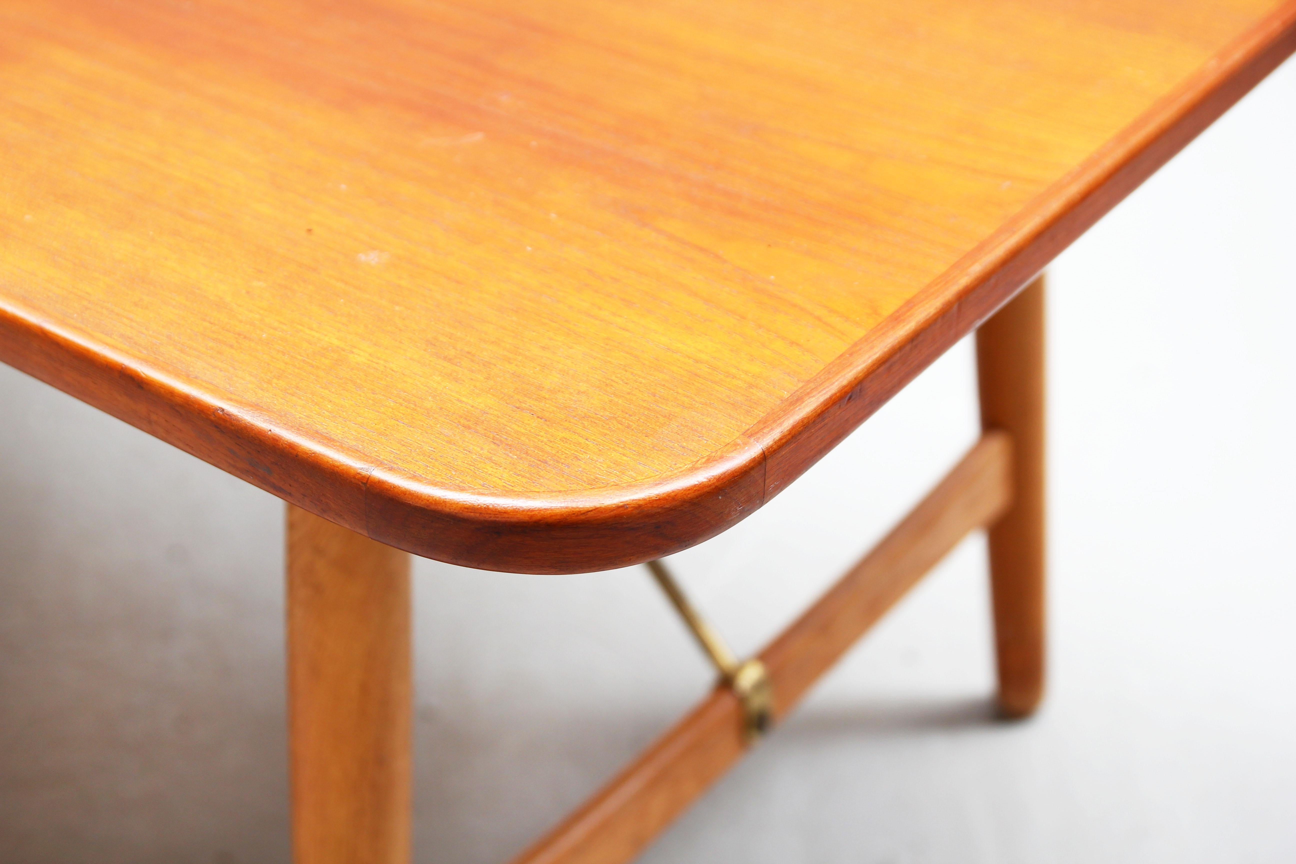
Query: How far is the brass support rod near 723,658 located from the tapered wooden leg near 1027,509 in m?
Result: 0.27 meters
